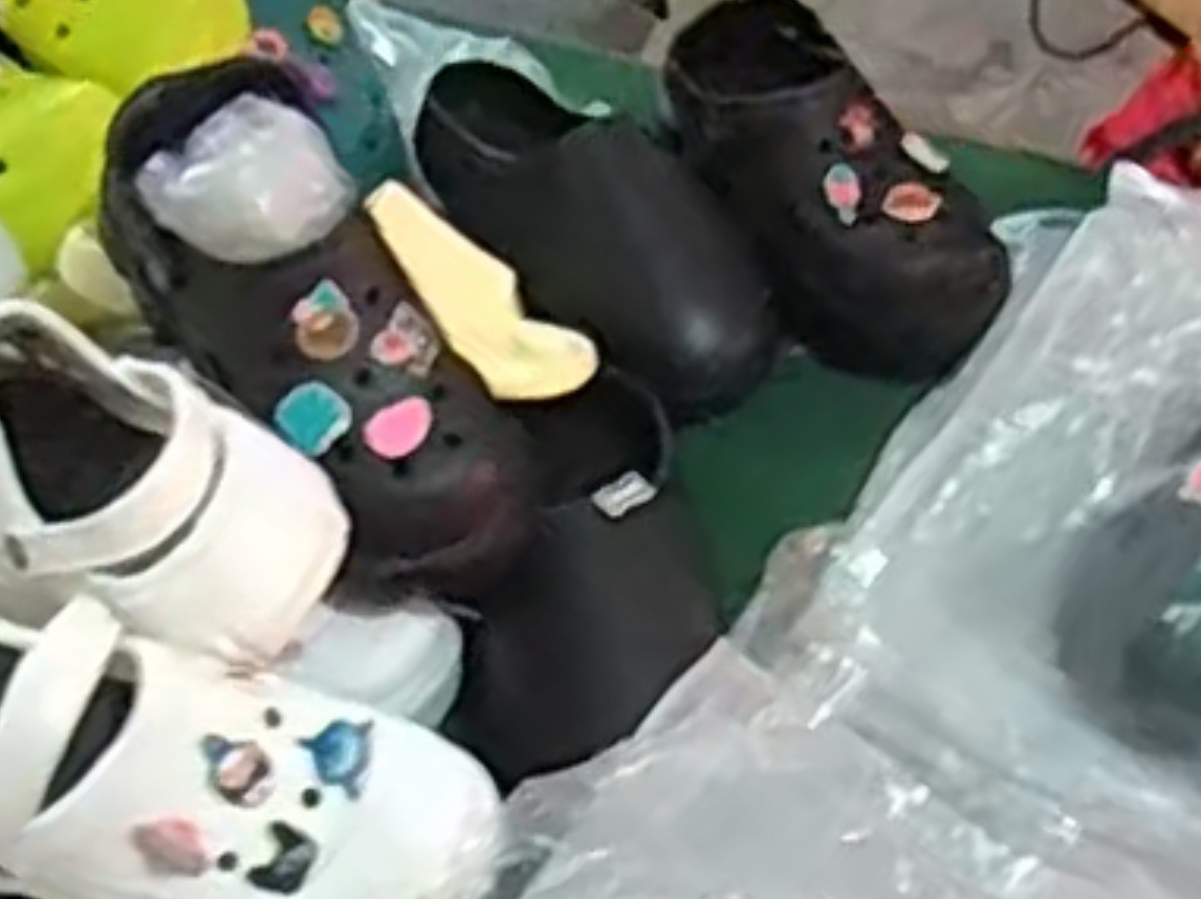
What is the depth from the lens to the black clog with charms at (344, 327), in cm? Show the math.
Opposite edges: (146, 81), (470, 602)
Real size parallel to the image plane: about 25.6 cm
Size in the image = sqrt((470 - 146)^2 + (602 - 81)^2) = 614 px
Focal length: about 1780 px
Distance = focal length * real size / size in the image = 1780 * 25.6 / 614 = 74.2 cm
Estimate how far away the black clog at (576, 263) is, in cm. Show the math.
Opposite edges: (444, 64), (745, 397)
Real size parallel to the image plane: about 23.8 cm
Size in the image = sqrt((745 - 444)^2 + (397 - 64)^2) = 449 px
Distance = focal length * real size / size in the image = 1780 * 23.8 / 449 = 94.4 cm
